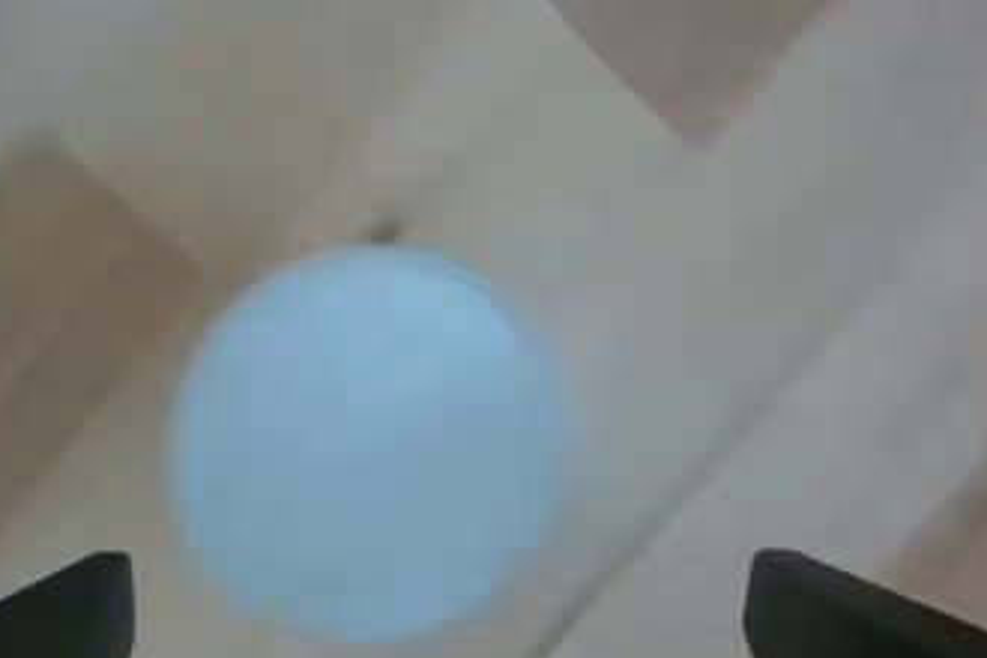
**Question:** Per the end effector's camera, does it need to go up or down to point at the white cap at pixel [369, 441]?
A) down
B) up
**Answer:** B

